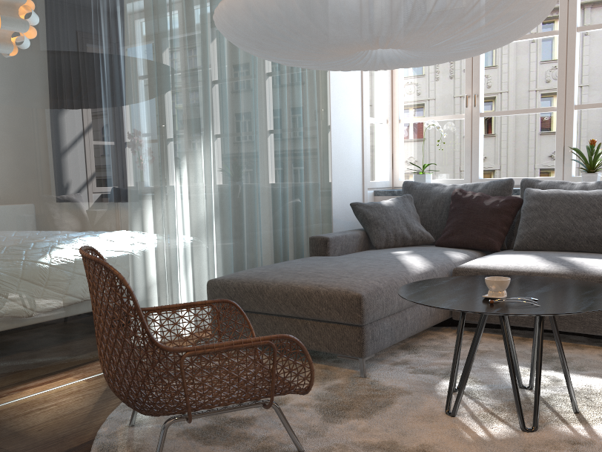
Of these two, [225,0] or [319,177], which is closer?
[225,0]

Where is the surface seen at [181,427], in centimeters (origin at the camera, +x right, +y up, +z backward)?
(-45, -76, -242)

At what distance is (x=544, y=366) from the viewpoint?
3083 mm

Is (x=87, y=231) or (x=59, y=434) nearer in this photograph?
(x=59, y=434)

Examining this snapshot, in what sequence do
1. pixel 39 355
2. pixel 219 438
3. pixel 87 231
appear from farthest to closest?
pixel 87 231
pixel 39 355
pixel 219 438

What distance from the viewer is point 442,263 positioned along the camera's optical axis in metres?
3.76

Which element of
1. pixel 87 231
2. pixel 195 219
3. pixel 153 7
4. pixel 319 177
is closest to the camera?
pixel 87 231

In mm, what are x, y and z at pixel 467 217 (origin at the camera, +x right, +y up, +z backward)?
(1100, 52, -4355)

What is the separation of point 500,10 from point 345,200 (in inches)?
103

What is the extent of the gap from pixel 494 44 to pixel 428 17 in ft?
1.83

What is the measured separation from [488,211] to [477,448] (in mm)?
2389

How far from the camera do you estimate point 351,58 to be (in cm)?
307

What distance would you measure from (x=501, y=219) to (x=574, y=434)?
7.09 feet

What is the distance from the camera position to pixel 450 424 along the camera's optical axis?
237 cm

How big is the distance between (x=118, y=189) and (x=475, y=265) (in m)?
1.98

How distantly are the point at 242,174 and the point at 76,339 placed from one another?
1.46m

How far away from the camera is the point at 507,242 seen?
4.49 metres

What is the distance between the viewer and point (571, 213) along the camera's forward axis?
400 cm

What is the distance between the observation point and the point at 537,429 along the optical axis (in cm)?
232

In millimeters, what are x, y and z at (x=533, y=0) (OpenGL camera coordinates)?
(872, 843, -2529)

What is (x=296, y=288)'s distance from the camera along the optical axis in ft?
10.4

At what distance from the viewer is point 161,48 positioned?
11.4 feet

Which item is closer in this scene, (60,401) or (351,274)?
(60,401)
